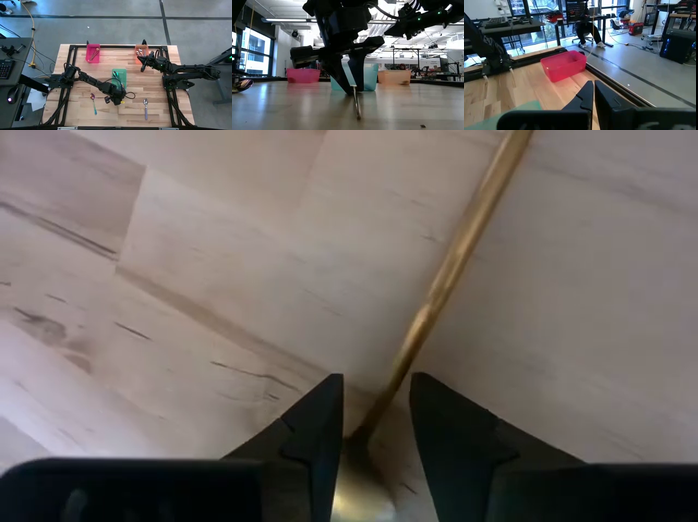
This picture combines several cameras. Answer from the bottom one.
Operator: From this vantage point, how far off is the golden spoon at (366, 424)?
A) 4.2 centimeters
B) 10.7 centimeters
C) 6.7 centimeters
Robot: B
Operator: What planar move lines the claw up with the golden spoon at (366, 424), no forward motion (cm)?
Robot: 0.6 centimeters to the left / 0.8 centimeters down
